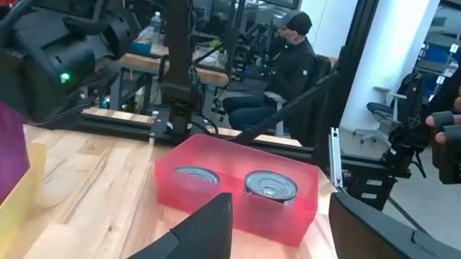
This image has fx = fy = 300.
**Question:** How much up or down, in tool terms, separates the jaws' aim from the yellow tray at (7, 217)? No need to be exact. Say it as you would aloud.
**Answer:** twelve centimetres down

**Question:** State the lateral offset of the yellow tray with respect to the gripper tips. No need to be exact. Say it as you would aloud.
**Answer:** twenty-eight centimetres to the left

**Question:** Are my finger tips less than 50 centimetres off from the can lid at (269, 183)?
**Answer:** yep

